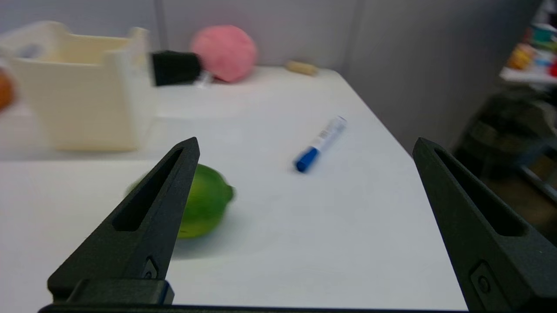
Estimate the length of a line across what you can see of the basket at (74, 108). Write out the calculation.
Actual size ≈ 13.9 cm
Edges: (75, 151), (78, 35)
Apparent size = √((78 - 75)² + (151 - 35)²) = 116 px
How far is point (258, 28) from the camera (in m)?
0.582
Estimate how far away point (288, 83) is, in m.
0.564
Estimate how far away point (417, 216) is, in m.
0.295
